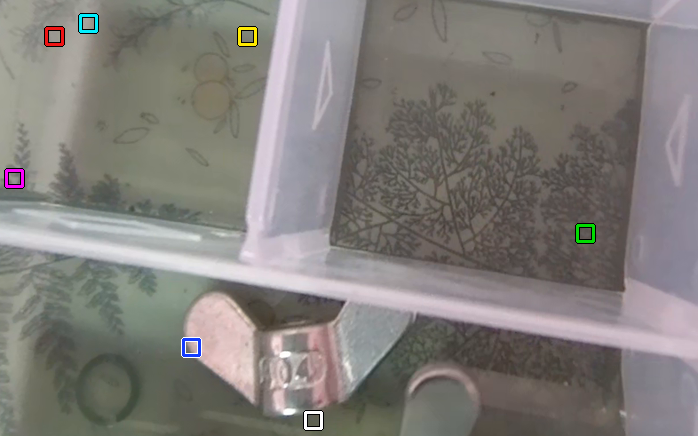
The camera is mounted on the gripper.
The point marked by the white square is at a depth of 15.4 centimetres.
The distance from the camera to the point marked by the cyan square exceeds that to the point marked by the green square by 2.4 centimetres.
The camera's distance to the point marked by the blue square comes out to 14.9 centimetres.
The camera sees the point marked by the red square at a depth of 16.7 centimetres.
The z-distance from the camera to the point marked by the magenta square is 16.9 centimetres.
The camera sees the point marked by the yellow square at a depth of 15.7 centimetres.
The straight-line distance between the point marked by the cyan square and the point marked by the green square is 13.8 centimetres.
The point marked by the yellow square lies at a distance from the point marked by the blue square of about 7.2 centimetres.
